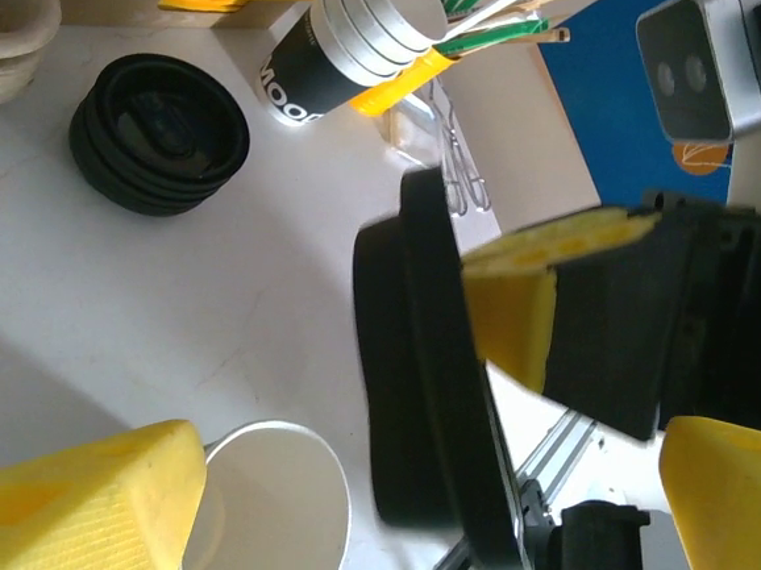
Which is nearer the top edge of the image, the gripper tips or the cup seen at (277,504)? the gripper tips
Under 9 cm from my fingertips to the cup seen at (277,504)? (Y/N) N
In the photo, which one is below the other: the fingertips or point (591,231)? the fingertips
